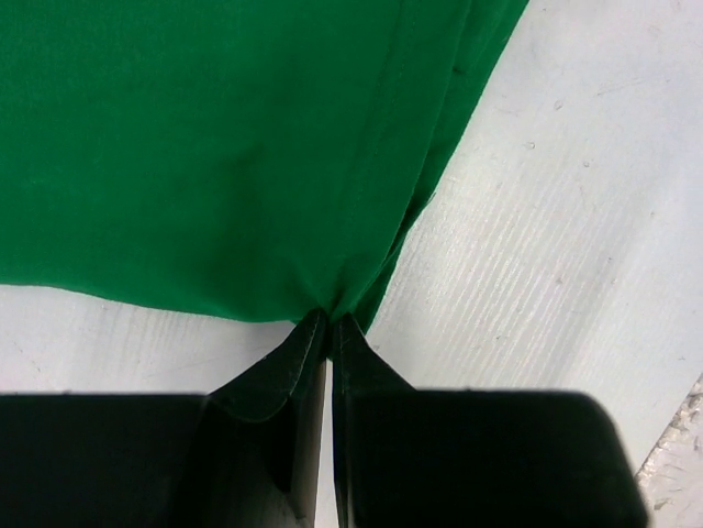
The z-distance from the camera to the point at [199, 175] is 0.14 m.
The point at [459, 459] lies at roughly 0.03 m from the camera.
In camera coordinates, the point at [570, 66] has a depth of 0.15 m.
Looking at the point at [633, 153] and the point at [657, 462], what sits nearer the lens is the point at [633, 153].
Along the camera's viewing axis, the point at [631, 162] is 0.17 m out.
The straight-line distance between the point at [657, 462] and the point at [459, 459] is 0.27 m.
